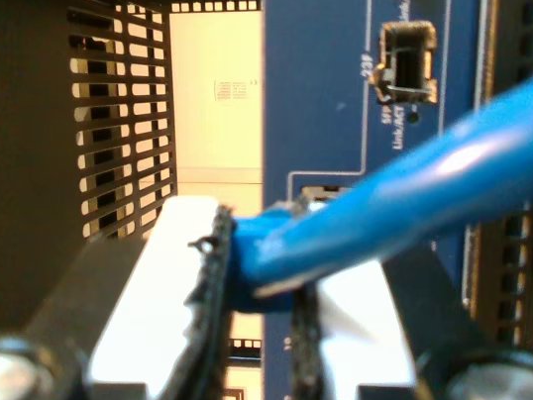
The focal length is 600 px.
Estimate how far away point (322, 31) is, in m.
0.124
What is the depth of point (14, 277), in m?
0.301
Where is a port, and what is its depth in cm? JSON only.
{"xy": [403, 78], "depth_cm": 12.3}
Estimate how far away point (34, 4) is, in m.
0.311
